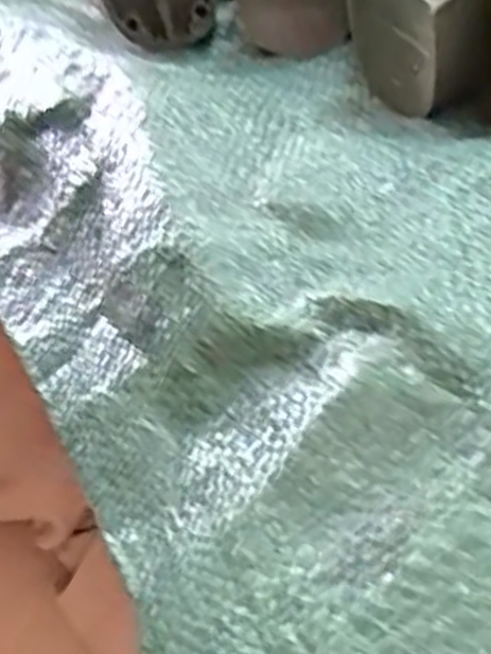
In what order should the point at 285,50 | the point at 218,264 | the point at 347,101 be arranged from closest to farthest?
the point at 218,264
the point at 347,101
the point at 285,50

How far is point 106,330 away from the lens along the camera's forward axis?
24.2 cm

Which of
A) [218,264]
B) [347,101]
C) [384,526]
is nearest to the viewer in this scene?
[384,526]

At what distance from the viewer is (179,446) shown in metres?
0.198

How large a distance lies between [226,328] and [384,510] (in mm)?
64

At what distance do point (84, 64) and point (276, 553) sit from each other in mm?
201

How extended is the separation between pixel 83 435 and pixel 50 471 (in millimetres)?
111

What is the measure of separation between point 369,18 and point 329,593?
0.638 ft

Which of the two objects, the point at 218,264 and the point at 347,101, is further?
the point at 347,101

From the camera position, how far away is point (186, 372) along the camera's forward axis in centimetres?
20.1

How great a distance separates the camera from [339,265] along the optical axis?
199 mm

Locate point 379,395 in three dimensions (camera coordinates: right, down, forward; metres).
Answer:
(0.027, 0.014, 0.162)

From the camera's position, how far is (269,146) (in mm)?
247

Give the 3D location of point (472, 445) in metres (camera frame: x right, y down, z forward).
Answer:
(0.043, 0.023, 0.148)

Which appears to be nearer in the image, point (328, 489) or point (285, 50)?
point (328, 489)

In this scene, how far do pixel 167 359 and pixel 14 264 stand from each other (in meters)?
0.108

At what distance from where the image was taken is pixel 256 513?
0.162m

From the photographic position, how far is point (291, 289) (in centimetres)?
19.8

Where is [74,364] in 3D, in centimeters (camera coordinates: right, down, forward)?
(-4.8, 1.2, 24.5)

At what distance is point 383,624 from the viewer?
0.435ft

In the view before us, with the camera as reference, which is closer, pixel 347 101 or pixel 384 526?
pixel 384 526

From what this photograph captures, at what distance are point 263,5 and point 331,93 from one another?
48 millimetres

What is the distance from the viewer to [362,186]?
0.220 metres
